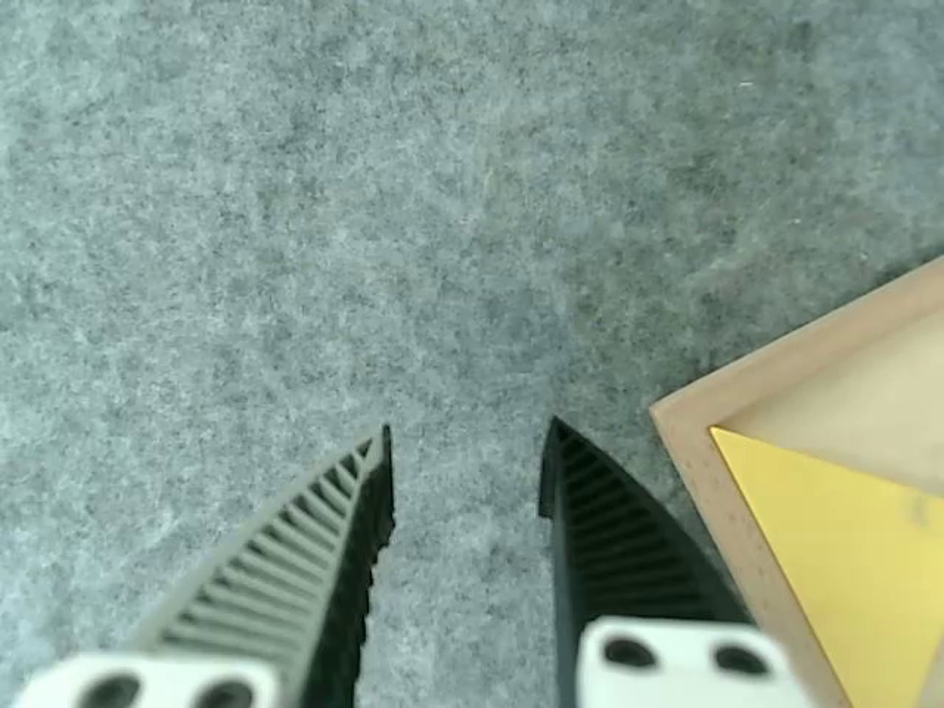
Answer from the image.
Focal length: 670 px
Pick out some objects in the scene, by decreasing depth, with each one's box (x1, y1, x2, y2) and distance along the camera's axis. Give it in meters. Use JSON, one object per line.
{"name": "wooden tray", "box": [652, 258, 944, 707], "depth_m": 0.167}
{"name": "yellow triangle piece", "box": [712, 428, 944, 708], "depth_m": 0.163}

